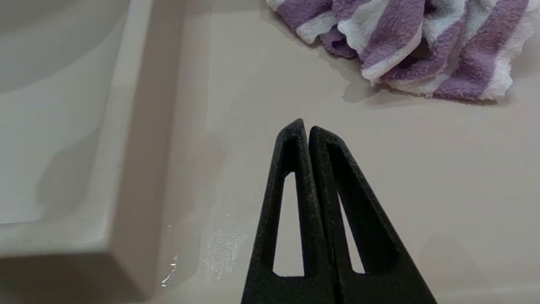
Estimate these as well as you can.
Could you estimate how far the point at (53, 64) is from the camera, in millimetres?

Approximately 373 millimetres.

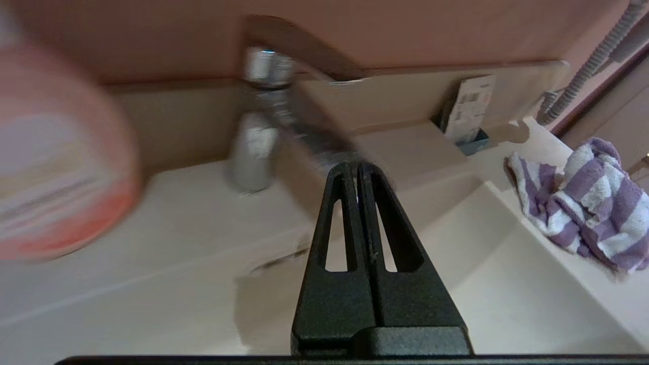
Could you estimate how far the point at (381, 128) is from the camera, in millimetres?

Approximately 451 millimetres.

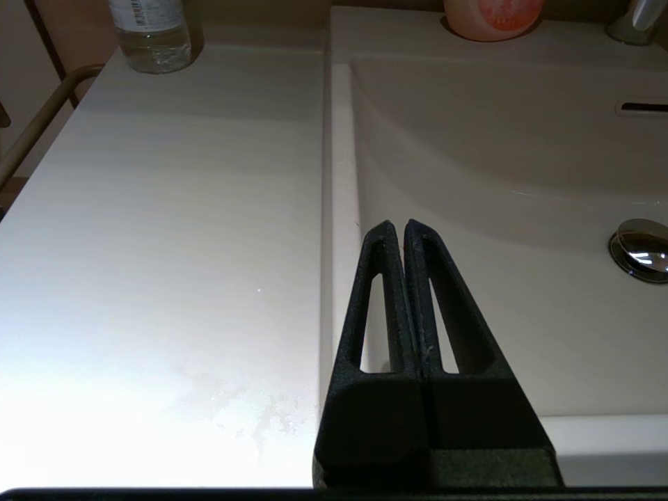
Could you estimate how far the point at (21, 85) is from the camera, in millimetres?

Approximately 570 millimetres.

